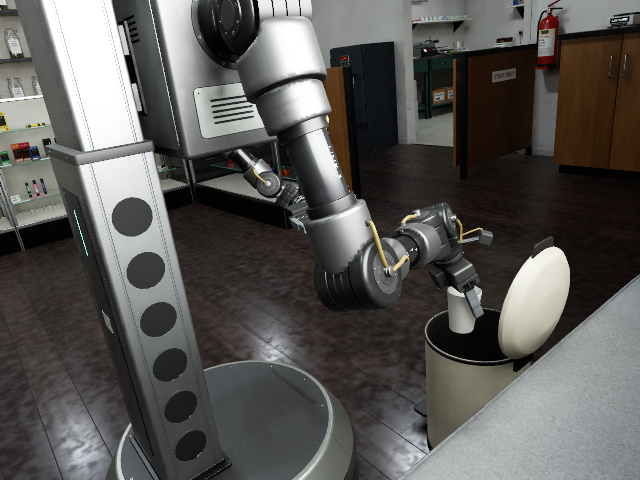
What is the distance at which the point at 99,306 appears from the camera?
86.4 cm

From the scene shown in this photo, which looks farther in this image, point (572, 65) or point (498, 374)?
point (572, 65)

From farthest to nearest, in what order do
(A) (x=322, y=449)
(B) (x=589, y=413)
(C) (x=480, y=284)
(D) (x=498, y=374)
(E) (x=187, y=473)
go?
(C) (x=480, y=284) → (D) (x=498, y=374) → (A) (x=322, y=449) → (E) (x=187, y=473) → (B) (x=589, y=413)

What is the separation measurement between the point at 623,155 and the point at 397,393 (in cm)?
272.4

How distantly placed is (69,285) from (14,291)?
0.987ft

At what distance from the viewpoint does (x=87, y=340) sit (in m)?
1.981

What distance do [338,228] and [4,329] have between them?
2.162m

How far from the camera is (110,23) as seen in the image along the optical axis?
664 mm

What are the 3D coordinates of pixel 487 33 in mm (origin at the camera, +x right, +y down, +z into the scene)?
(2861, -3527, 8050)

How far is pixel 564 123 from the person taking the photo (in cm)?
344.2

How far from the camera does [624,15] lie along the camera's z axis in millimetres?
3245

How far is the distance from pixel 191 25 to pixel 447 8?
8.507 m

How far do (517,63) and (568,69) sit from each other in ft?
2.058

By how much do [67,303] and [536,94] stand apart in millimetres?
3962

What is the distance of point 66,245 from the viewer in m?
3.221

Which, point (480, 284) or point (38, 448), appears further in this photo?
point (480, 284)

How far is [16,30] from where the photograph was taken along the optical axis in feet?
14.018

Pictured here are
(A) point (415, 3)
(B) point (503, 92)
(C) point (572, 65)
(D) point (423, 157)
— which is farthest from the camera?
(A) point (415, 3)

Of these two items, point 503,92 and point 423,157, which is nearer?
point 503,92

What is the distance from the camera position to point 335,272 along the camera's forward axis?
640mm

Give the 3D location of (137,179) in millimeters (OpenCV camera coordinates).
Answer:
(-279, -92, 720)

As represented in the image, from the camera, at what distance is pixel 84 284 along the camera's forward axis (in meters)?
2.549

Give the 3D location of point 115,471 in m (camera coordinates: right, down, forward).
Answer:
(-0.419, 0.475, 0.967)
